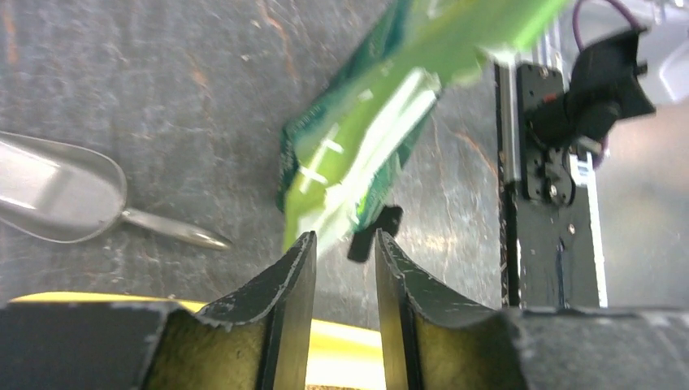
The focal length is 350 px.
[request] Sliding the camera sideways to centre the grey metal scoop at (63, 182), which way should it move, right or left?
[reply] left
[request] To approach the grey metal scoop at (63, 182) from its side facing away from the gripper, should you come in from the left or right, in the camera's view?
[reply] left
